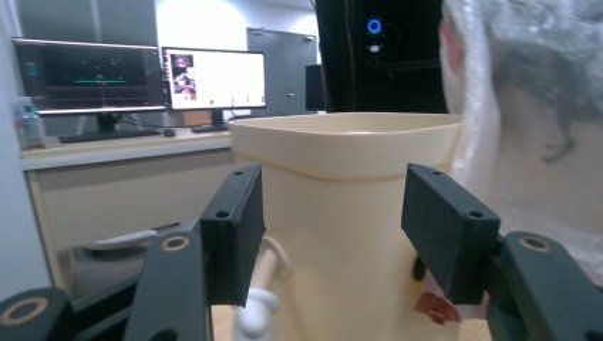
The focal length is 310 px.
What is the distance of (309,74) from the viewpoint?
239.7 cm

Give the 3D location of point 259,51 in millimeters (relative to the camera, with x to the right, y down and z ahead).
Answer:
(-271, -747, 1940)

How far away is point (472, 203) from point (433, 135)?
0.326ft

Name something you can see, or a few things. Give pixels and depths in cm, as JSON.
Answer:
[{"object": "cream bucket", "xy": [342, 213], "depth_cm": 16.6}]

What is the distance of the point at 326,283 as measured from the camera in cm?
18.4

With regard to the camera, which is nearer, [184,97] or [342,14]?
[342,14]

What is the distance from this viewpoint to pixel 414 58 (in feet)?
4.565

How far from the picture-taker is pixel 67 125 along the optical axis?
6.005ft

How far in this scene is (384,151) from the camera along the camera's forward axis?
15.3 centimetres

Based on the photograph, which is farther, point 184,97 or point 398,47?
point 184,97

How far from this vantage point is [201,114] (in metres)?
2.121

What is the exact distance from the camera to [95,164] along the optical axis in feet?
4.153

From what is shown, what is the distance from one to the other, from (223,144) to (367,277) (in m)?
1.453

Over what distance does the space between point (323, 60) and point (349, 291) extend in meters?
1.457

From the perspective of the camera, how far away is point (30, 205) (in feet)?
3.803

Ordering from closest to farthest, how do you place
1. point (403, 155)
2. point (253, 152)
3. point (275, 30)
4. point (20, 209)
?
point (403, 155) → point (253, 152) → point (20, 209) → point (275, 30)

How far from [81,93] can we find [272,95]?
3.688 metres

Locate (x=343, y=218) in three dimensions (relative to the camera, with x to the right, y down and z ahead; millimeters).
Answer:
(22, 26, 167)
